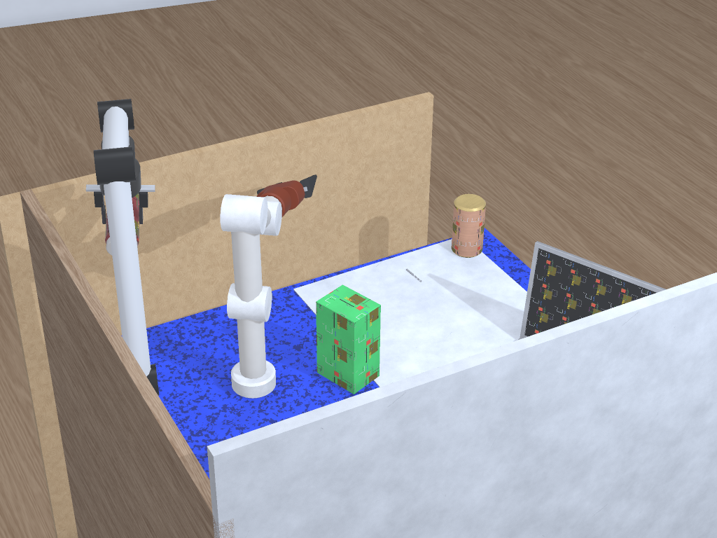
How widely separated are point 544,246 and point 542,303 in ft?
0.381

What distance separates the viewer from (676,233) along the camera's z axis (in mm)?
4165

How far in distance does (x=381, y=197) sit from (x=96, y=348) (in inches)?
43.83

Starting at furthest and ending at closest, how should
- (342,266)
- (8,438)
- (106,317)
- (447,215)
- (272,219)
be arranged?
(447,215) → (8,438) → (342,266) → (272,219) → (106,317)

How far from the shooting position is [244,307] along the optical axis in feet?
7.312

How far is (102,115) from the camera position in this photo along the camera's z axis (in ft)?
7.344

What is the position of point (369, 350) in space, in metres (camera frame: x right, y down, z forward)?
(0.020, 0.147, 2.323)

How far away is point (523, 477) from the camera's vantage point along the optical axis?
184.7cm

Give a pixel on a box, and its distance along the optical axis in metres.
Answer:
[348, 338], 2.281 metres

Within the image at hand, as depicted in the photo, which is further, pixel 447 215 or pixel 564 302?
pixel 447 215

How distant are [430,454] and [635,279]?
713 millimetres

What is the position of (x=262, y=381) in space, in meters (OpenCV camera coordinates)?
(-0.174, 0.203, 2.321)

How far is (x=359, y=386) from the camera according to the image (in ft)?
7.698

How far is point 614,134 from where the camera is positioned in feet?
15.444

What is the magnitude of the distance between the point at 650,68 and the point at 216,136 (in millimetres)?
1784

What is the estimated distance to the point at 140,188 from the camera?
7.902 ft

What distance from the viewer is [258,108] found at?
190.96 inches

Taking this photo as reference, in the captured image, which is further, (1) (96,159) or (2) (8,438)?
(2) (8,438)
